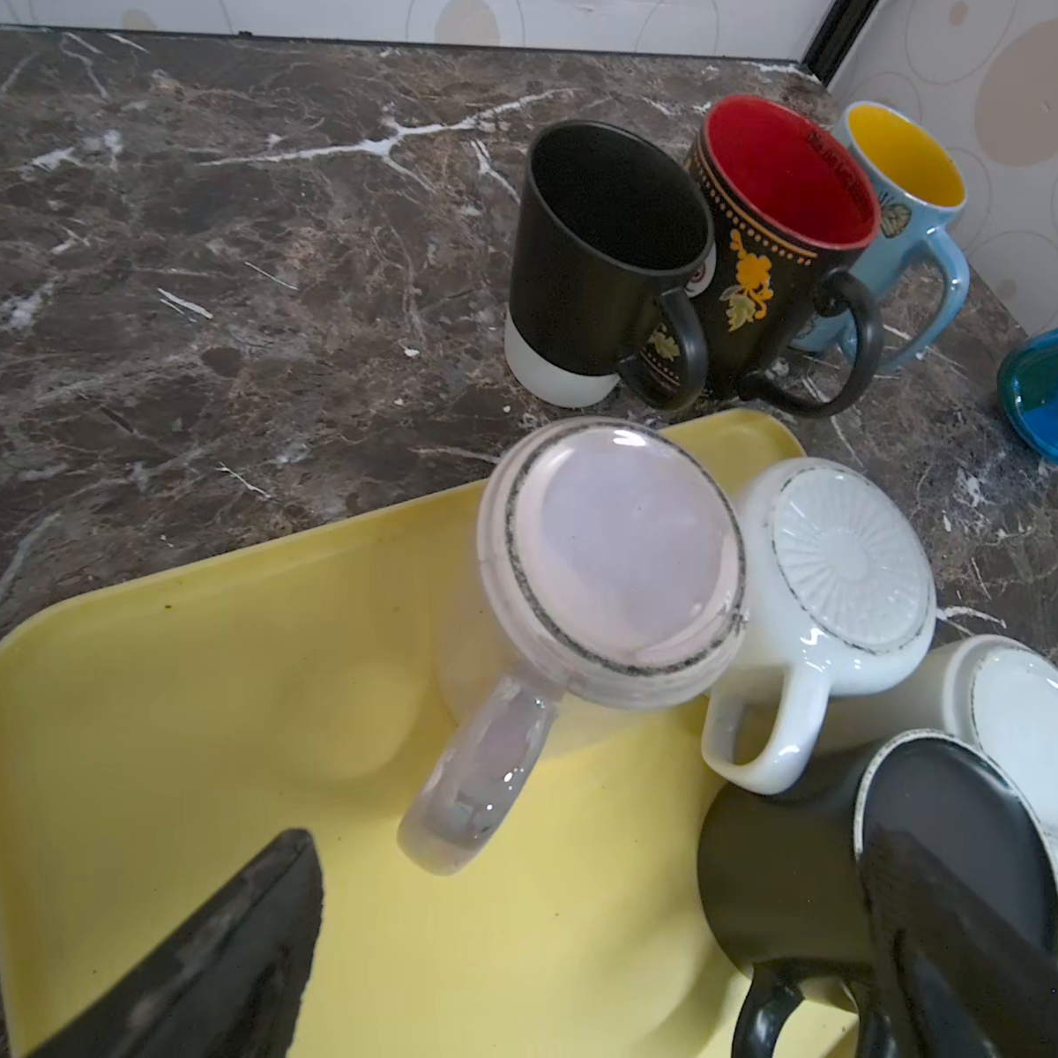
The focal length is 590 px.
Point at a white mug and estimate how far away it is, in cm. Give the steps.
Position in the image: (840, 592)
Endpoints: (807, 760), (850, 469)
Size in the image = sqrt((850 - 807)^2 + (760 - 469)^2) = 294 px
Real size ≈ 11.2 cm
Depth = focal length * real size / size in the image = 590 * 11.2 / 294 = 22.5 cm
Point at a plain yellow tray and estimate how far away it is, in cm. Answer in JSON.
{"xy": [205, 707], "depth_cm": 21.6}
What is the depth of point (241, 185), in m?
0.323
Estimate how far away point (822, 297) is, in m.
0.297
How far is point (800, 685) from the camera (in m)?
0.207
